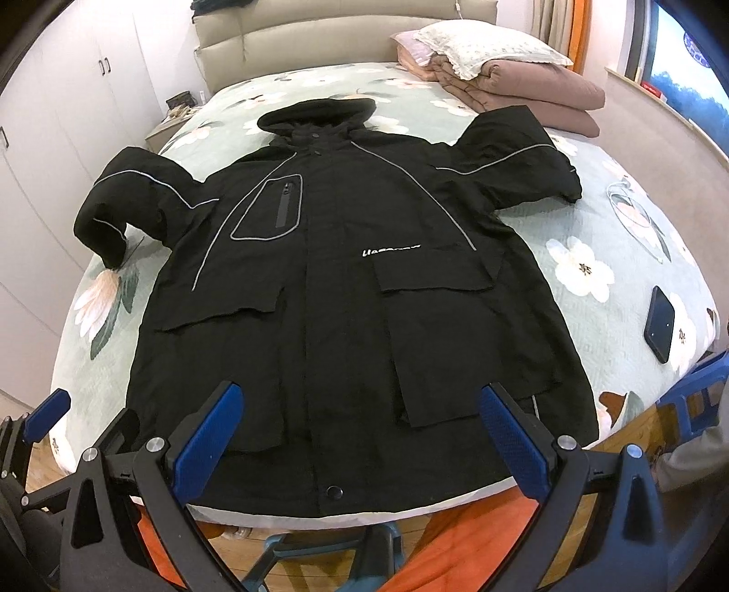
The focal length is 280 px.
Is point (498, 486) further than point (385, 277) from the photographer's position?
No

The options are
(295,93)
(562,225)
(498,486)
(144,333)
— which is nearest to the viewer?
(498,486)

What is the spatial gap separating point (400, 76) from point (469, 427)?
144.5 cm

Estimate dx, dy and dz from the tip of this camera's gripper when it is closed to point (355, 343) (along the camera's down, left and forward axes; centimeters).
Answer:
(0.3, 1.0, 14.8)

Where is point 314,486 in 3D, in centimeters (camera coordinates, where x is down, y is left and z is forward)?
(17.1, 4.7, 21.9)

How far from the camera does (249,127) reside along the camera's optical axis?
0.71 meters

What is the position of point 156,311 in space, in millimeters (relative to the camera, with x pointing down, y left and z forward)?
(12, 285, 307)

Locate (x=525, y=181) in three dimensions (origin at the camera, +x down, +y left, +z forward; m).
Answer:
(-0.195, -0.258, 0.368)

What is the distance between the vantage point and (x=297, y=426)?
243mm

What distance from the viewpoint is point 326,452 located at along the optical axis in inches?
9.11

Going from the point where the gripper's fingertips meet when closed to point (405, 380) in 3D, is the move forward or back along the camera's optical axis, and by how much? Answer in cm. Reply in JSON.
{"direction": "forward", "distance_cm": 12.2}

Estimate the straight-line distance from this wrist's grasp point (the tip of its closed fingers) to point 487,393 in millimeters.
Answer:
56

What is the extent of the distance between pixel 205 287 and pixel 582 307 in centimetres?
53.5

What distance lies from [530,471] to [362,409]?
0.645 feet

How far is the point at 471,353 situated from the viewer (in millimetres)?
269

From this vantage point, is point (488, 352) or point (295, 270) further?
point (295, 270)

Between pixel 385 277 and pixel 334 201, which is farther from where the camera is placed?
pixel 334 201

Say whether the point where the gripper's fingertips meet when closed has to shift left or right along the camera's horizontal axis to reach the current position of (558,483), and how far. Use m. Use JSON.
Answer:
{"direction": "right", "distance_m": 0.049}

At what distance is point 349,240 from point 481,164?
0.956 feet

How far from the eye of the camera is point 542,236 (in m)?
0.40

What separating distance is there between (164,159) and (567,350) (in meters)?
0.72

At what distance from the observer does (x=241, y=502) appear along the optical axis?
0.21 m

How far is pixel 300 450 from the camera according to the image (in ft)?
0.77

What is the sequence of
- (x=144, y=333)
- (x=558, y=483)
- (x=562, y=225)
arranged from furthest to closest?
1. (x=562, y=225)
2. (x=144, y=333)
3. (x=558, y=483)

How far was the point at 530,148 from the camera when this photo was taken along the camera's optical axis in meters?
0.37

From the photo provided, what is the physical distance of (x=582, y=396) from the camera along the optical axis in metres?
0.22

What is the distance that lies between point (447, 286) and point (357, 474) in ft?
0.72
